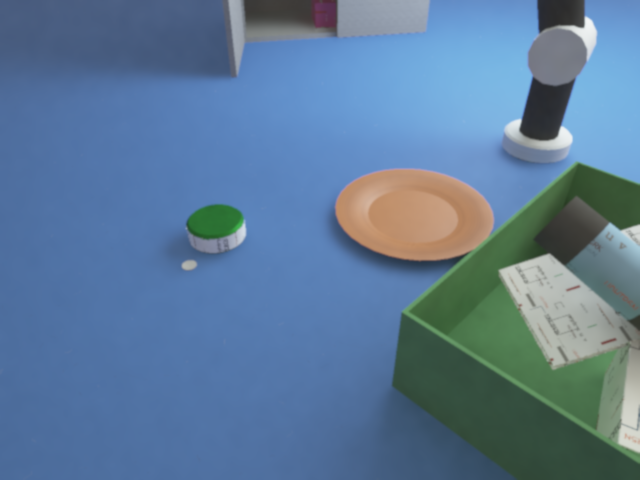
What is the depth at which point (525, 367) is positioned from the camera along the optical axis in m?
0.595

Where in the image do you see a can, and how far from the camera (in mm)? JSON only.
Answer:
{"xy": [216, 228], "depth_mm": 750}

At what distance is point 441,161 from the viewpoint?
0.961m

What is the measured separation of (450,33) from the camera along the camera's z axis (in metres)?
1.539

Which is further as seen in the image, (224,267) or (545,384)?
(224,267)

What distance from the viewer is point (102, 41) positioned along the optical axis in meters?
1.504

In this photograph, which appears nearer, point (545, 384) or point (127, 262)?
point (545, 384)

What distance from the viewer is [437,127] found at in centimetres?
106.8

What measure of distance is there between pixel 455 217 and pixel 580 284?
0.920 feet

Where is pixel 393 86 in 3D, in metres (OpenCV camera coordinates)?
(0.175, -0.365, 1.235)

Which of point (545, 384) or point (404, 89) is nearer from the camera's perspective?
point (545, 384)

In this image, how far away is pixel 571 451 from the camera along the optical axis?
0.428m

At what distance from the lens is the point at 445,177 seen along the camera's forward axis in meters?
0.891

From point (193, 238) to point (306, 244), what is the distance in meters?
0.165

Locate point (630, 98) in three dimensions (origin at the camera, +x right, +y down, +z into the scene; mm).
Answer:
(701, -320, 1172)

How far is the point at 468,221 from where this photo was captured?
802mm

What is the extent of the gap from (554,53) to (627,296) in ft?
1.683

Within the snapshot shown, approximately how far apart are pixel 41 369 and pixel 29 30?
1387 millimetres
